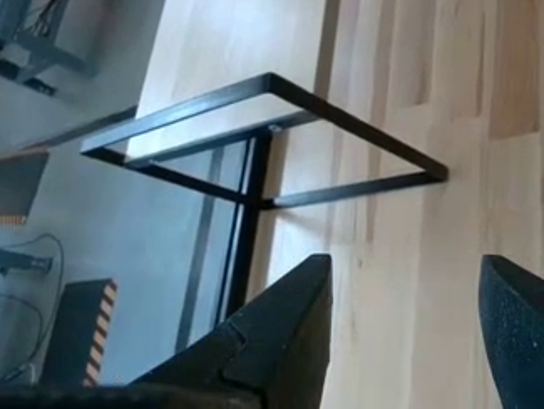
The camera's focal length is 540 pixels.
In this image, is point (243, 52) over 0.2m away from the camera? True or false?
true
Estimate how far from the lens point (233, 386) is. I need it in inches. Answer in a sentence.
The estimated depth of point (233, 386) from the camera is 2.4in.
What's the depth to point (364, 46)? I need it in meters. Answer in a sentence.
The z-distance from the camera to point (364, 46) is 0.497m.
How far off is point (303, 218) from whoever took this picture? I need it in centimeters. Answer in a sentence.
Looking through the camera, point (303, 218) is about 48.7cm away.
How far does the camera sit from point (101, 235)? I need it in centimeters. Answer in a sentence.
Along the camera's viewing axis, point (101, 235) is 274.5cm out.
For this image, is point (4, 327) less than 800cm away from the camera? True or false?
true
